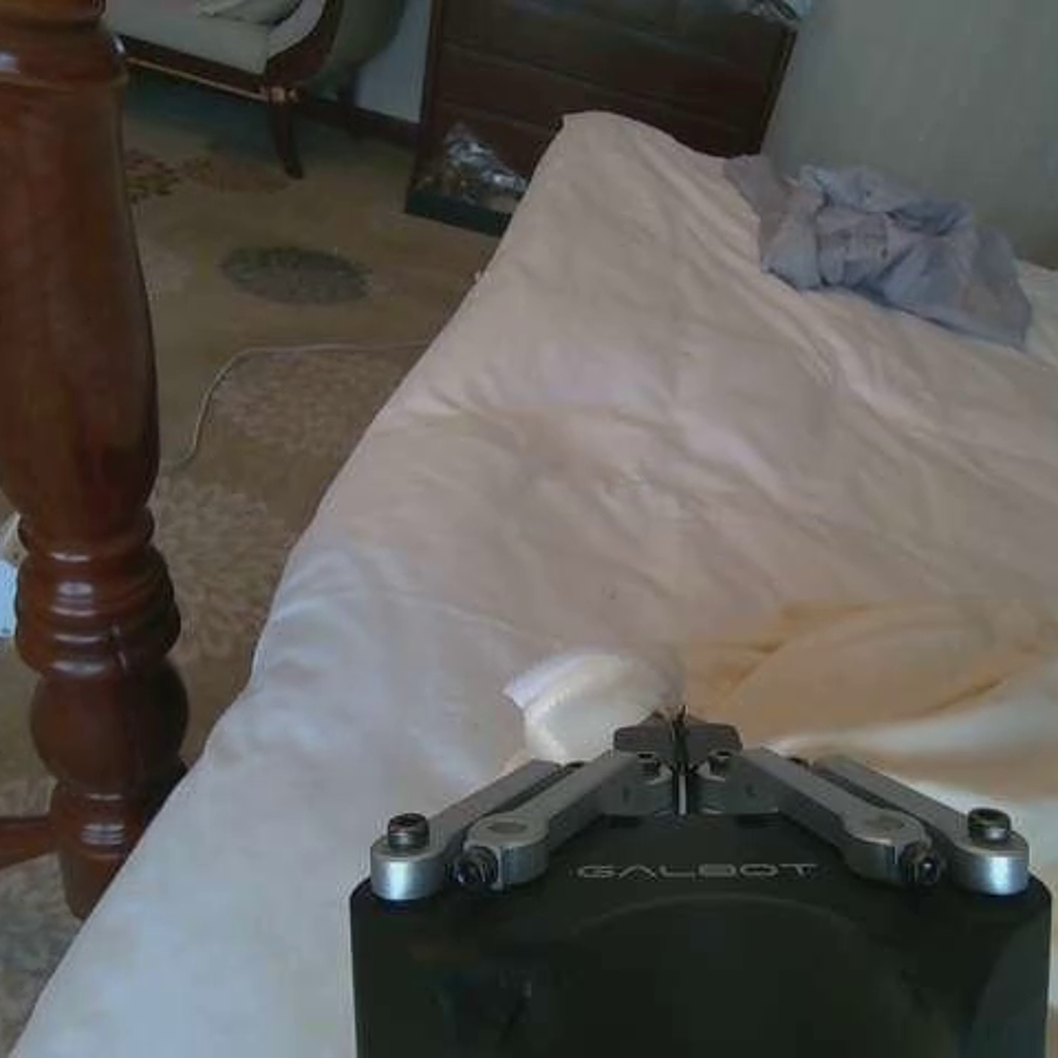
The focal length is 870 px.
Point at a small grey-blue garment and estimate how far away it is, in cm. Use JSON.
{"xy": [847, 230], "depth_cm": 116.5}
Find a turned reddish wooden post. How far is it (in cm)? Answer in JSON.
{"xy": [25, 71], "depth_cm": 39.2}
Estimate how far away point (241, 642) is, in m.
1.220
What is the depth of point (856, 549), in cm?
64.2
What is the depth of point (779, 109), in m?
3.313
